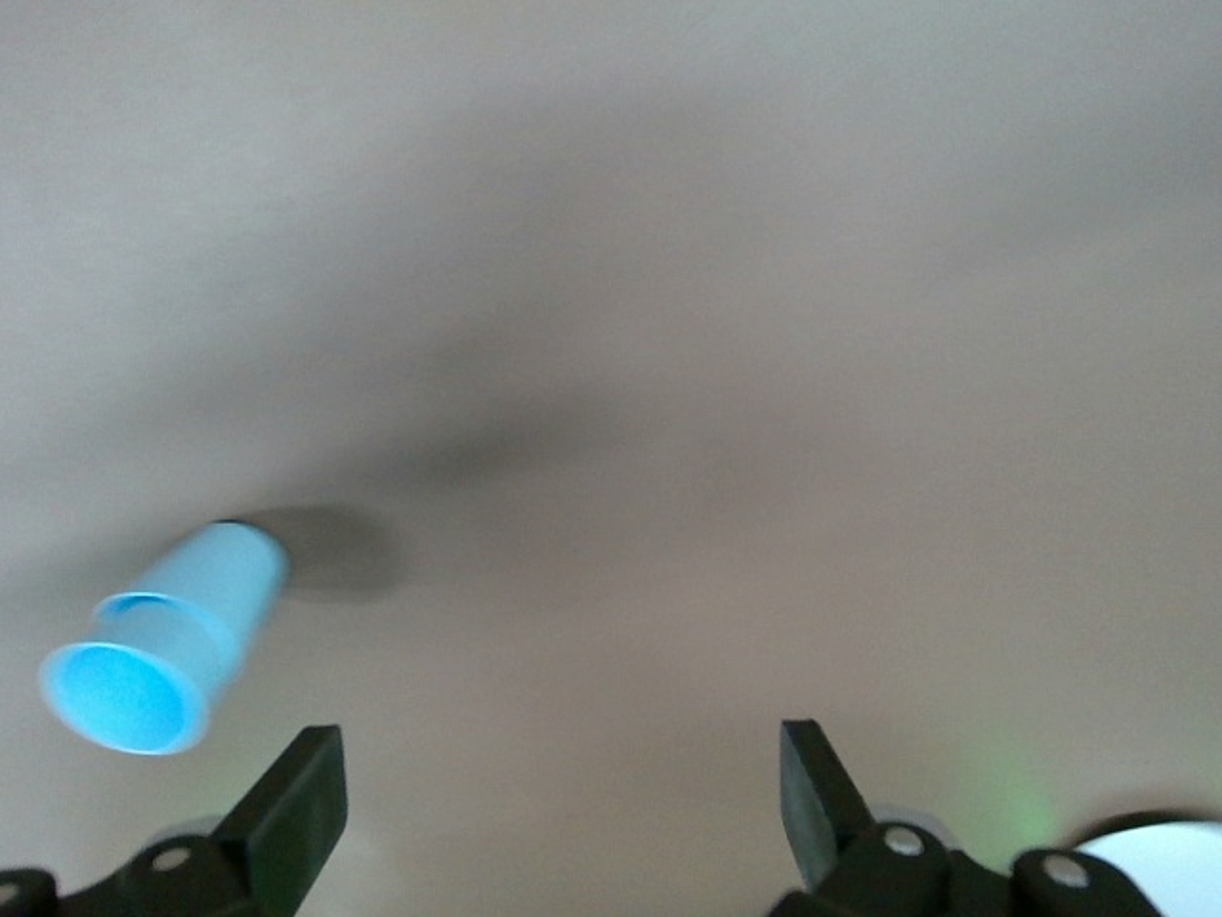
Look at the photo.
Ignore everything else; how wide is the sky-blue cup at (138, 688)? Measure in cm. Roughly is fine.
Close to 8 centimeters.
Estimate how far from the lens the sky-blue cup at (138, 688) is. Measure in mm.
412 millimeters or so.
